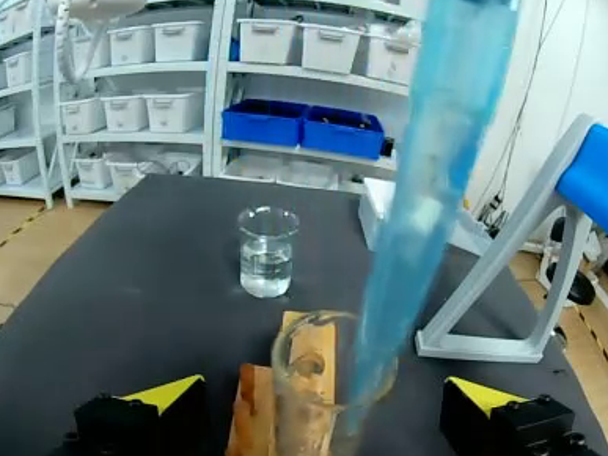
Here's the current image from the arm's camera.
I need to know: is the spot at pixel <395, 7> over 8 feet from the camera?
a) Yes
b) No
b)
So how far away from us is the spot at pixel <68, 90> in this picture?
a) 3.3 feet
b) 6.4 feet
b)
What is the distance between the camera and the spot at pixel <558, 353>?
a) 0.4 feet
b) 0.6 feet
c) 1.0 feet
c)
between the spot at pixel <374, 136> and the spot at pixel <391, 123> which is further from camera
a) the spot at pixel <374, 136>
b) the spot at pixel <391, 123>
b)
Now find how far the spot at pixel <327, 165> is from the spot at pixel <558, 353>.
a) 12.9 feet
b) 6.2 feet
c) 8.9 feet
b)
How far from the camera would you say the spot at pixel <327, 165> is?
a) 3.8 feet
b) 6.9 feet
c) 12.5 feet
b)
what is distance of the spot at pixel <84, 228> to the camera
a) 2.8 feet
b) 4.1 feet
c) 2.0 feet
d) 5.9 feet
d)
